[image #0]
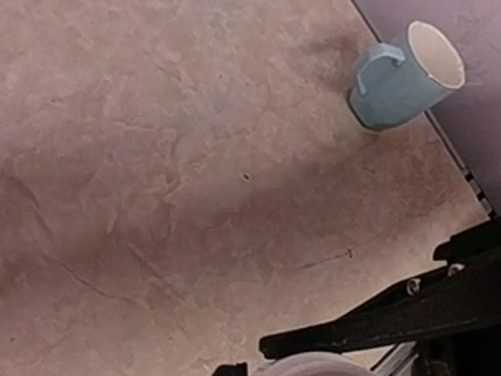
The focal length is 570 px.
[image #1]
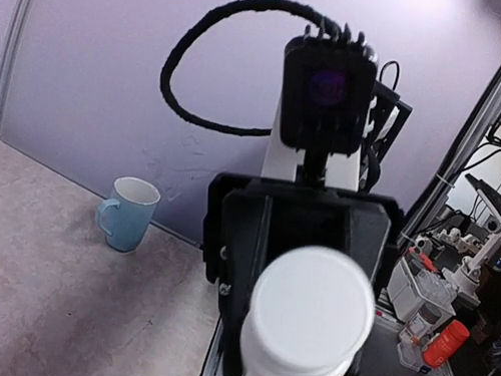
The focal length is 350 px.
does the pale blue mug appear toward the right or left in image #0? right
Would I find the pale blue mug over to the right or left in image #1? left
